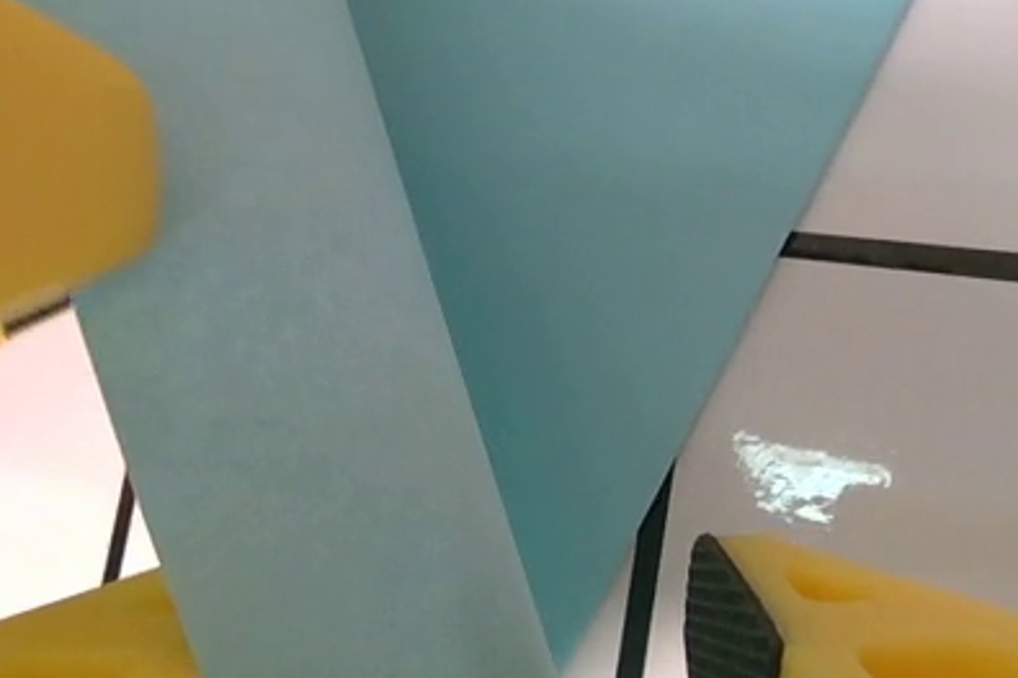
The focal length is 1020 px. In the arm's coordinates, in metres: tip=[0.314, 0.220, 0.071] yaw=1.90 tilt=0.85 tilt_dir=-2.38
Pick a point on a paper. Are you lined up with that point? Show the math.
Paper: at (627, 29)
Where the gripper would land if lowered straight down: (493, 595)
Error right in the image: about 0.000 m
Error up in the image: about 0.083 m
Image right, in the arm's axes = (cos(yaw), sin(yaw)) = (cos(1.90), sin(1.90)) = (-0.323, 0.946)
Image up, in the arm's axes = (-sin(yaw), cos(yaw)) = (-0.946, -0.323)
Move = error right * image right + error up * image up = 0.000 * (-0.323, 0.946) + 0.083 * (-0.946, -0.323) = (-0.079, -0.027) m
Target = tip + move = (0.314, 0.220) + (-0.079, -0.027) = (0.235, 0.193) m
Distance to move = sqrt((-0.079)^2 + (-0.027)^2) = 0.083 m
Lined up (within 0.02 m)? 0.083 >= 0.02, so no
